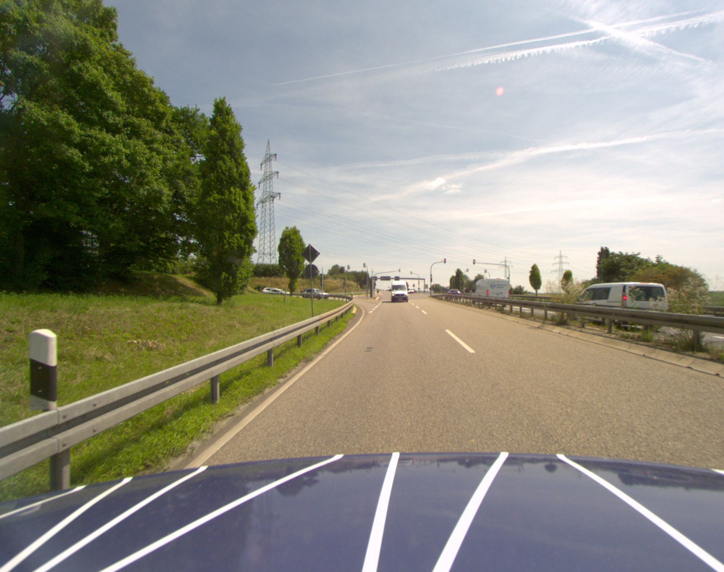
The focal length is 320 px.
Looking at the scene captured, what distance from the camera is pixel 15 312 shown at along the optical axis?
8.79 meters

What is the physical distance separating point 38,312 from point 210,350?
13.1 ft

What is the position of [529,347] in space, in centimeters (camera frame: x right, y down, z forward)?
(458, 166, 816)

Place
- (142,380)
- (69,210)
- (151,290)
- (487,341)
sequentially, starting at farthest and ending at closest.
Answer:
1. (151,290)
2. (69,210)
3. (487,341)
4. (142,380)

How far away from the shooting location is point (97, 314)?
10.0 meters

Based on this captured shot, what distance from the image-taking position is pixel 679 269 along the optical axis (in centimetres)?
2245

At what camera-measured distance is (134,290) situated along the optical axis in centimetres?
1981

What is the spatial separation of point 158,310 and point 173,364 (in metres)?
4.99

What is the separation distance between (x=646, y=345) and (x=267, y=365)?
889 cm

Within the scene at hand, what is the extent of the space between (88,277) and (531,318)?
2038cm

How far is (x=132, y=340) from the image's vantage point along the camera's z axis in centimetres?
929

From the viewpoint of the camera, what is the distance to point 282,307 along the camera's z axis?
23.4m

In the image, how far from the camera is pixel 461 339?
9695mm

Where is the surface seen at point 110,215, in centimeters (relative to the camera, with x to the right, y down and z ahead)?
(-1111, -313, 1588)

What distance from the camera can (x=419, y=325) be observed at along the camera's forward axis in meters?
13.9

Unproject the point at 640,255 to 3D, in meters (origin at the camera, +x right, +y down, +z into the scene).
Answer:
(28.01, -3.09, 29.18)

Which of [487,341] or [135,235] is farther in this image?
[135,235]

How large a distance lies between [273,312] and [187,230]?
6.12 meters

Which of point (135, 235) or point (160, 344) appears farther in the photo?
point (135, 235)

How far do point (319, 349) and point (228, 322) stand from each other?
21.2 ft

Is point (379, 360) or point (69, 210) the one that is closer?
point (379, 360)

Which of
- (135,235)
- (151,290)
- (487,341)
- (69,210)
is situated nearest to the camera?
(487,341)

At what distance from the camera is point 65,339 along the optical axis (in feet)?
26.2
